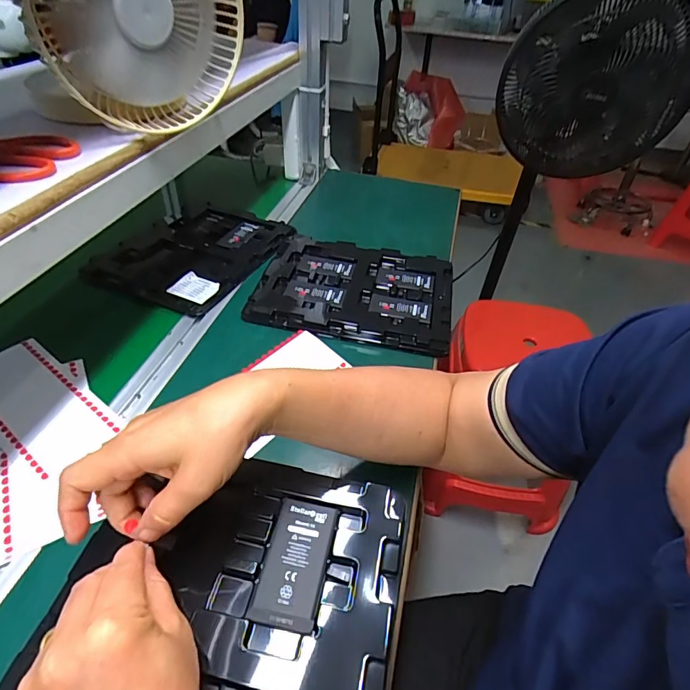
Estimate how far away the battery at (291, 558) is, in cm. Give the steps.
Edge pixels: (309, 502), (278, 628)
Actual span ≈ 9.4 cm
Span in pixels = sqrt((309 - 278)^2 + (628 - 502)^2) = 130 px
Focal length ≈ 450 px
Depth = focal length * actual span / span in pixels = 450 * 9.4 / 130 = 32.5 cm
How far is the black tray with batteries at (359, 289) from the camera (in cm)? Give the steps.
Edge pixels: (261, 276), (451, 311)
Actual span ≈ 28.4 cm
Span in pixels = sqrt((451 - 261)^2 + (311 - 276)^2) = 193 px
Depth = focal length * actual span / span in pixels = 450 * 28.4 / 193 = 66.2 cm
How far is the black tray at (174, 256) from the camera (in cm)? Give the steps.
Edge pixels: (82, 276), (294, 230)
Actual span ≈ 34.6 cm
Span in pixels = sqrt((294 - 82)^2 + (276 - 230)^2) = 217 px
Depth = focal length * actual span / span in pixels = 450 * 34.6 / 217 = 71.8 cm
